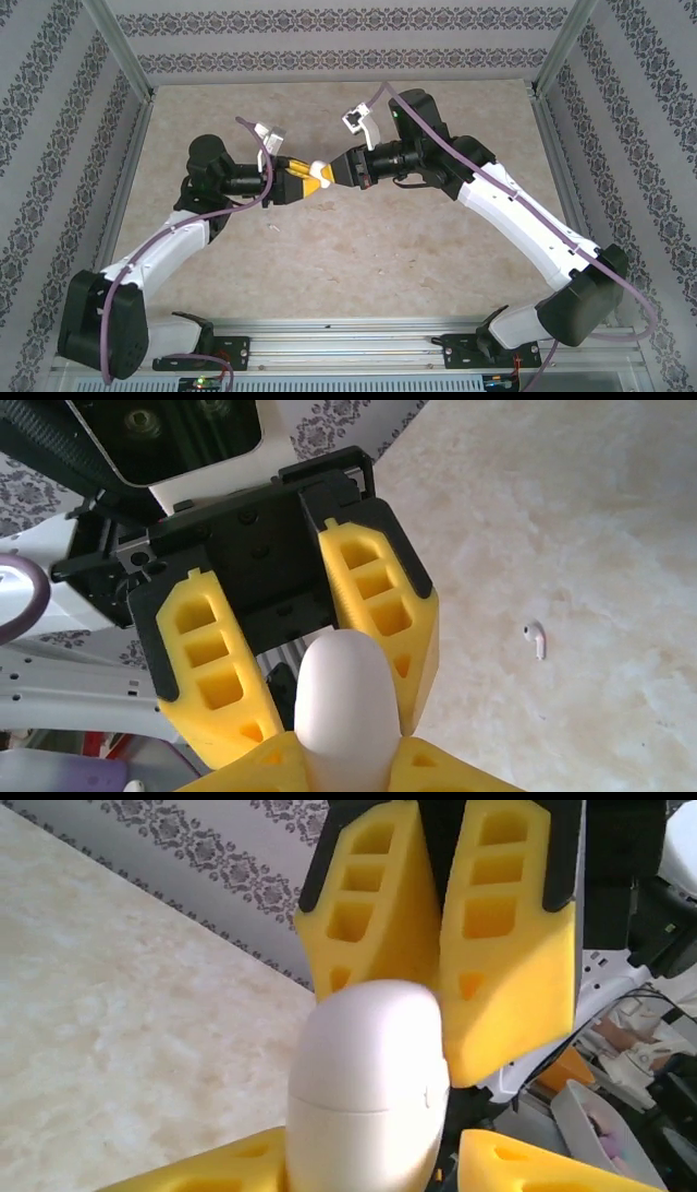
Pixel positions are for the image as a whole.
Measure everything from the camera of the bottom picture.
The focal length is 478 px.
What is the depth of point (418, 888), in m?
0.115
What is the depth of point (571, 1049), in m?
1.022
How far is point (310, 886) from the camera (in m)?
0.118
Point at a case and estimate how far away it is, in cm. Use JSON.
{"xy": [363, 1120], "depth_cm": 7.0}
